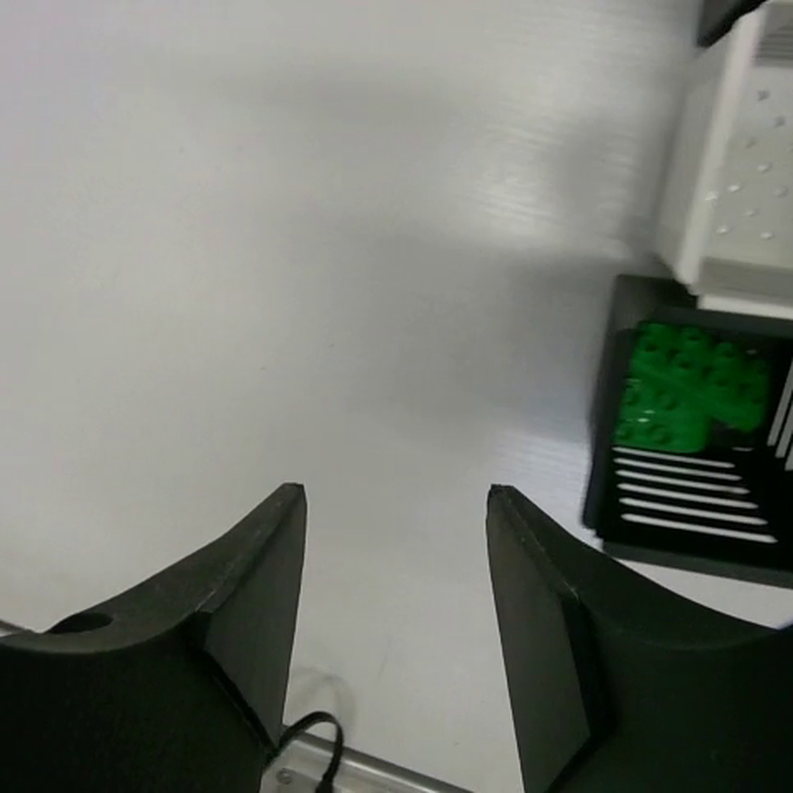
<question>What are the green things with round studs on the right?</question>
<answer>They are toy building bricks.</answer>
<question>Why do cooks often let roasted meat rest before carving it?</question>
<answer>Resting helps the meat keep more of its juices when it is cut.</answer>
<question>Is the black slatted open-top bin @ (726, 512) to the gripper's left or to its right?</question>
<answer>Right, I think.</answer>
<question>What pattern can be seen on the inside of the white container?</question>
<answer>Rows of small dots</answer>
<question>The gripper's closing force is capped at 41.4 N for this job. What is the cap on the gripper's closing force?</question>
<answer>The closing force is capped at 41.4 N.</answer>
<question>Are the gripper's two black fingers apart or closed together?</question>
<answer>The two fingers are apart, with a clear gap between them.</answer>
